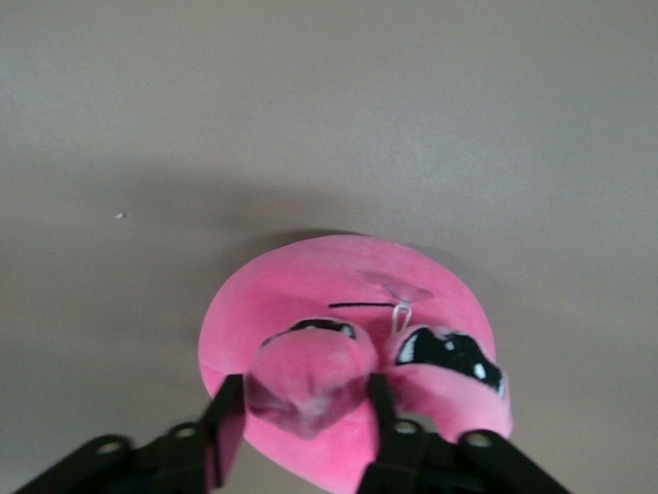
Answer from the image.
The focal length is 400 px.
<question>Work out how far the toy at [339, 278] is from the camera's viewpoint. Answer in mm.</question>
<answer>215 mm</answer>
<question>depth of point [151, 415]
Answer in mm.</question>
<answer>345 mm</answer>
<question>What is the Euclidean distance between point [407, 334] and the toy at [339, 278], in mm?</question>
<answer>54 mm</answer>
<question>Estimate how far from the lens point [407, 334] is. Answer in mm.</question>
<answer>176 mm</answer>
